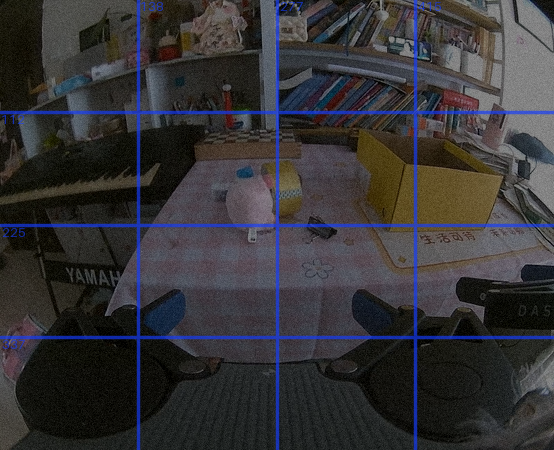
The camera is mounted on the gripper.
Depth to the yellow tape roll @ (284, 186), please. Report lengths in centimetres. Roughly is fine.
38
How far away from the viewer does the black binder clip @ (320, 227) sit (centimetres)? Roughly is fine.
38
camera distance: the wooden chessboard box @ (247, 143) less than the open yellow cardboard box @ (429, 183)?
No
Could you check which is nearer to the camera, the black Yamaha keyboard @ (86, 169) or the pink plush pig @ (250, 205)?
pink plush pig
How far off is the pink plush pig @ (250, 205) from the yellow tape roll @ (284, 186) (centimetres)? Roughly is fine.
6
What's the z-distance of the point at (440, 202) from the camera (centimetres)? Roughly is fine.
35
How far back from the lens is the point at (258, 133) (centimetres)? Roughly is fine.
71
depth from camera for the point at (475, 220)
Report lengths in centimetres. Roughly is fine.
37
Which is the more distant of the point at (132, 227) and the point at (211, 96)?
point at (132, 227)
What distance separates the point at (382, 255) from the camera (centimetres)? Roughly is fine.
34
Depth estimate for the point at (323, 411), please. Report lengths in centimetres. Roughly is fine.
4
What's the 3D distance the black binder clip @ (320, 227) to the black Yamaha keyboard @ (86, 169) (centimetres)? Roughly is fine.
71
